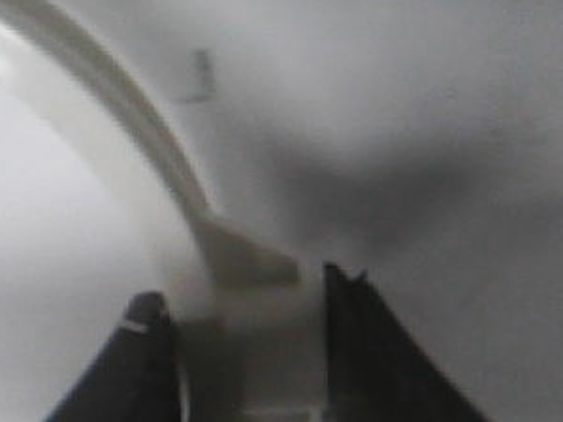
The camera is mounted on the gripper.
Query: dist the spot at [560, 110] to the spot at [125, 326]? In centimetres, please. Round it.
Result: ~7cm
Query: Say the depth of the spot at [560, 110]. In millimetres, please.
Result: The camera is 134mm from the spot at [560, 110].
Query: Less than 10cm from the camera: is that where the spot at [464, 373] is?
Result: no
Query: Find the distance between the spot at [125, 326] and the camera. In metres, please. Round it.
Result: Somewhere near 0.10m.
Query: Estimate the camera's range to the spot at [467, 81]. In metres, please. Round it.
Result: 0.13m from the camera.
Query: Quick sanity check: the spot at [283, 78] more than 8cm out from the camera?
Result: yes
